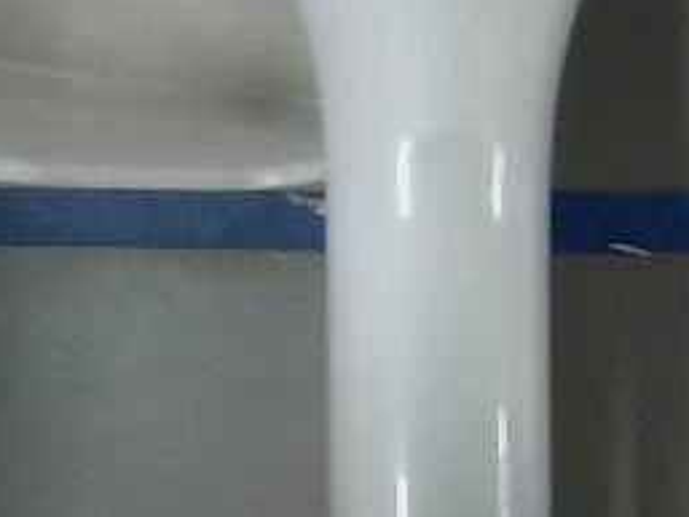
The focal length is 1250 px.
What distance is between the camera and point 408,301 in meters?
0.128

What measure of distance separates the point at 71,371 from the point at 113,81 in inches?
2.03

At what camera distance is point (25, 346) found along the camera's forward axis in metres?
0.212

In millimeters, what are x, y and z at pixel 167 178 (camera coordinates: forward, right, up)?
(190, -27, 12)

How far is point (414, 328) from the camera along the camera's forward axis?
0.128 meters

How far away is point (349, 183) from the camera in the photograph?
0.430 ft

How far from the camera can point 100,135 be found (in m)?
0.191

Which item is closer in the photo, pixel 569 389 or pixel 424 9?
pixel 424 9

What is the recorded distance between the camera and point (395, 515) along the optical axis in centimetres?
12.8

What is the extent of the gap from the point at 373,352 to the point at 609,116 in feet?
0.269

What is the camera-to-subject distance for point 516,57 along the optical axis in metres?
0.129

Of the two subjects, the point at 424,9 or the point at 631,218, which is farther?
the point at 631,218

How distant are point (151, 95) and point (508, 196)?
8.1cm

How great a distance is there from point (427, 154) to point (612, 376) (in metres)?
0.089

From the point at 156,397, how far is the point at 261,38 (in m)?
0.065

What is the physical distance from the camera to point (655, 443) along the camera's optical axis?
205mm

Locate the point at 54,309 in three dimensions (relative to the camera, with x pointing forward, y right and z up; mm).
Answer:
(210, -49, -9)

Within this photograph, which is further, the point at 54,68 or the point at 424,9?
the point at 54,68

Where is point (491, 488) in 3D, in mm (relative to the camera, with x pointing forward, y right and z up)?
(128, 15, -24)

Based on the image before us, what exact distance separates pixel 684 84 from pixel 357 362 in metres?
0.088

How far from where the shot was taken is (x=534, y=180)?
13.1 cm
